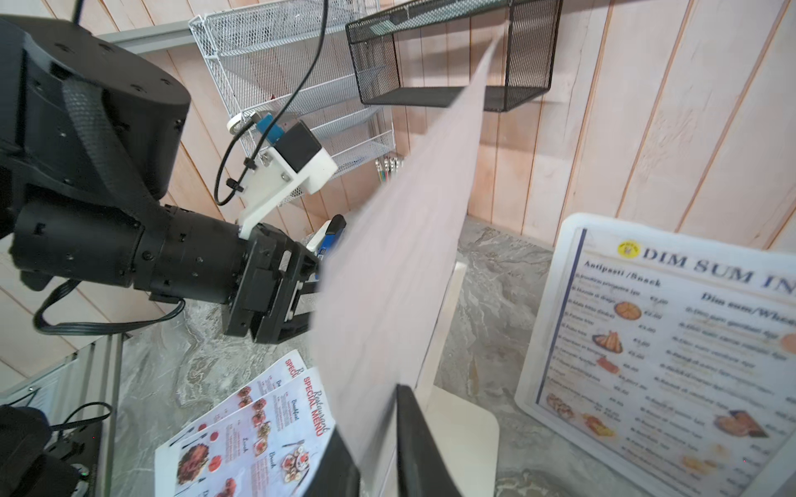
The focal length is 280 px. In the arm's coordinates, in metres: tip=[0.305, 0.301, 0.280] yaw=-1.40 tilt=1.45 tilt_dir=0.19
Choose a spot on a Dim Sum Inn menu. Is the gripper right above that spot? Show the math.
Dim Sum Inn menu: pixel (659, 371)
Where the gripper would land: below the image
Error right in the image: about 0.202 m
Error up in the image: about 0.088 m
Image right, in the arm's axes = (cos(yaw), sin(yaw)) = (cos(-1.40), sin(-1.40)) = (0.170, -0.985)
Image up, in the arm's axes = (-sin(yaw), cos(yaw)) = (0.985, 0.170)
Move = error right * image right + error up * image up = 0.202 * (0.170, -0.985) + 0.088 * (0.985, 0.170) = (0.121, -0.184) m
New position = tip + move = (0.305, 0.301) + (0.121, -0.184) = (0.426, 0.117) m
Length of the move = sqrt(0.121^2 + (-0.184)^2) = 0.220 m
Lined up (within 0.02 m)? 0.220 >= 0.02, so no
